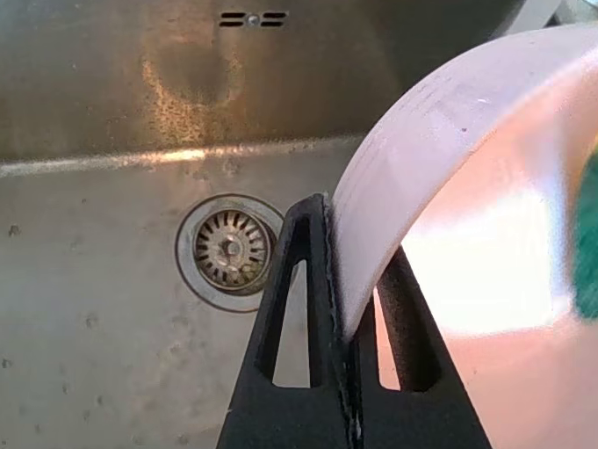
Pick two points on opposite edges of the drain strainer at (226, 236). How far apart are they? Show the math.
Actual span ≈ 11.0 cm
Edge pixels: (208, 303), (238, 195)
Span in pixels = √((238 - 208)² + (303 - 195)²) = 112 px
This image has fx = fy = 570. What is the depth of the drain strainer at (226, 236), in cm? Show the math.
Depth = focal length · actual span / span in pixels = 570 · 11.0 / 112 = 56.0 cm
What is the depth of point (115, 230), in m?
0.516
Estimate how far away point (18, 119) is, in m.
0.446
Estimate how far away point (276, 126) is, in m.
0.552
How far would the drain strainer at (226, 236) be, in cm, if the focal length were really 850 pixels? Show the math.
Depth = focal length · actual span / span in pixels = 850 · 11.0 / 112 = 83.5 cm
